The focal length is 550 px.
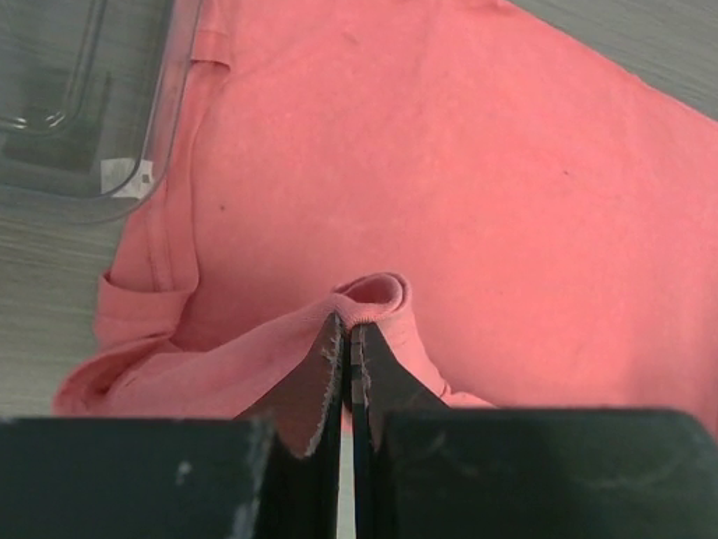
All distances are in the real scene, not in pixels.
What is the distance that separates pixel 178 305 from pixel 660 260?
44.9cm

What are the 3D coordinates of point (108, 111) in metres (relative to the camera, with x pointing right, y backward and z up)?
(-0.164, -0.356, 0.104)

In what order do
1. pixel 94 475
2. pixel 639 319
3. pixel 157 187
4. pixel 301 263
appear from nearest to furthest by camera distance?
pixel 94 475 < pixel 157 187 < pixel 301 263 < pixel 639 319

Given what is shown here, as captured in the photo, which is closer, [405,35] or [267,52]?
[267,52]

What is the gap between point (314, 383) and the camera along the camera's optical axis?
3.79 inches

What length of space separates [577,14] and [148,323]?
0.472 metres

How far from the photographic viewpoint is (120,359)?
327 millimetres

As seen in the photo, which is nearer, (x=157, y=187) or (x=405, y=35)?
(x=157, y=187)

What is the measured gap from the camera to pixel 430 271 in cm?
43.5

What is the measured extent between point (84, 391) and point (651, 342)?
1.585ft

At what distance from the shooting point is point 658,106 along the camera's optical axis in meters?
0.547

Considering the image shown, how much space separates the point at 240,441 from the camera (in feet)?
0.109

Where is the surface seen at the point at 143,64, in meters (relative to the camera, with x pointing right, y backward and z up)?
(-0.145, -0.366, 0.138)

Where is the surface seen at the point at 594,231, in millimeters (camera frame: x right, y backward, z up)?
(218, -502, 35)

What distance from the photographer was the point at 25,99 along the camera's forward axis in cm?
33.9

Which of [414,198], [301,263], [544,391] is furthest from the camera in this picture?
[544,391]

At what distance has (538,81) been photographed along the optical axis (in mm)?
491

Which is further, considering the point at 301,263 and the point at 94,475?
the point at 301,263

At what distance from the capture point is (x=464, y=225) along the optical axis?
450mm

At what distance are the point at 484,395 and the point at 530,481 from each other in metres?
0.433

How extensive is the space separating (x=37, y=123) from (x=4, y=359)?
0.479 feet

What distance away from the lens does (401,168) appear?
43.2 centimetres

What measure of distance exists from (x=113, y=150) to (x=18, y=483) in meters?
0.364
